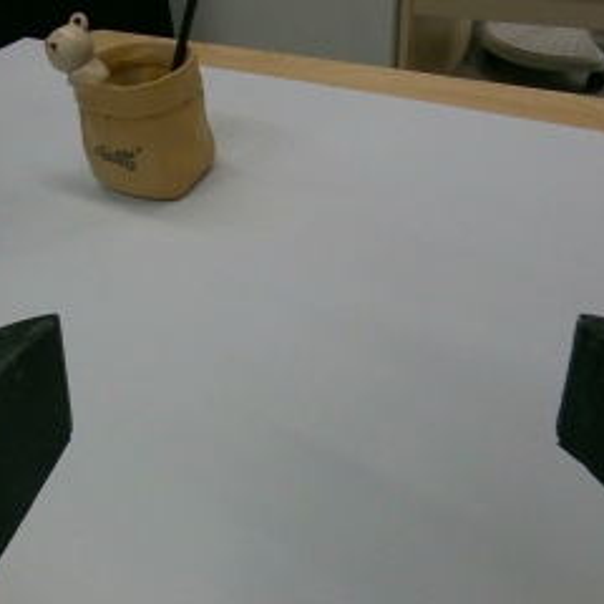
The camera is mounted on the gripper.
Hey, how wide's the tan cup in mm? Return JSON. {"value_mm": 77}
